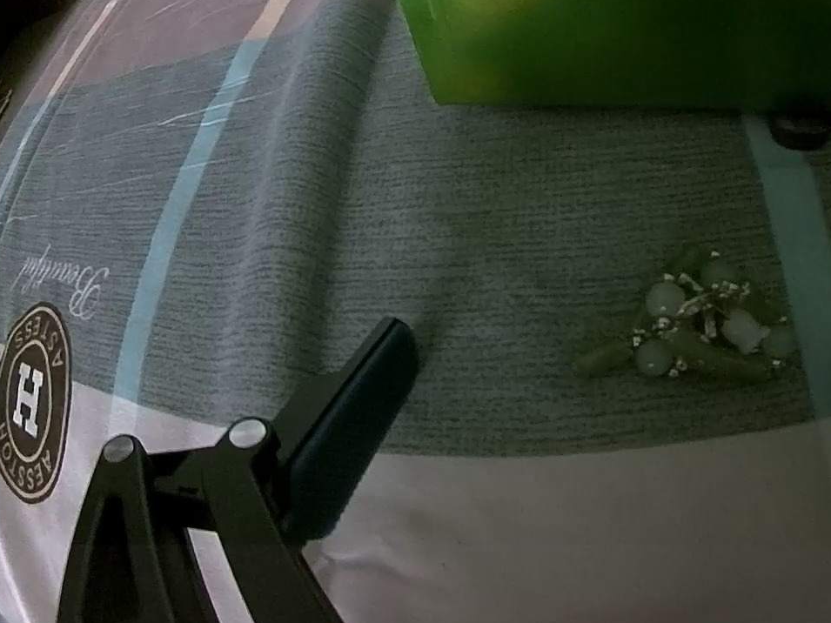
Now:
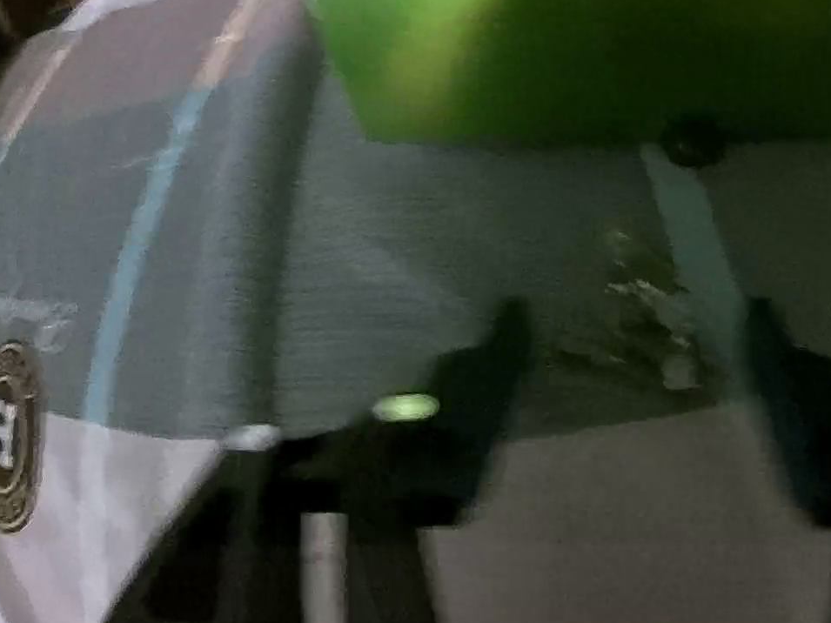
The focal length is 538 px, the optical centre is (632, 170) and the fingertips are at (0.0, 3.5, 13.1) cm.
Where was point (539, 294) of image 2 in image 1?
[620, 283]
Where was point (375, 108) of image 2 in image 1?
[444, 63]
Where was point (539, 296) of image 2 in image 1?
[619, 285]
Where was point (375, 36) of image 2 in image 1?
out of view
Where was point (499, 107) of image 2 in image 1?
[579, 67]
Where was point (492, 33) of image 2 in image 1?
out of view
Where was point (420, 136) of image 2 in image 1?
[493, 97]
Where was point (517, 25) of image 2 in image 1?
out of view
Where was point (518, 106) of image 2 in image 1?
[599, 66]
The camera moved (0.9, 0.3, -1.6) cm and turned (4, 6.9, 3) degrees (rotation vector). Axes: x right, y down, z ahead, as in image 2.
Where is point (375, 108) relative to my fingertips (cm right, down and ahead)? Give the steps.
In image 1: (444, 63)
Lens distortion: too large to triangulate
Depth by eye ~ 15.1 cm
Right of the camera ~ -7.9 cm
Down from the camera ~ -1.9 cm
Offset = (right, down, depth) - fingertips = (-7.9, -1.9, 15.1) - (0.0, 3.5, 13.1) = (-7.9, -5.4, 2.0) cm
Between the fingers? no
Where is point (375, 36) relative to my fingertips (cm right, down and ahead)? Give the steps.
In image 1: out of view, so can't triangulate
Depth by eye ~ 13.1 cm
Right of the camera ~ -7.0 cm
Down from the camera ~ -3.7 cm
Offset = (right, down, depth) - fingertips = (-7.0, -3.7, 13.1) - (0.0, 3.5, 13.1) = (-7.0, -7.2, 0.0) cm
Between the fingers? no
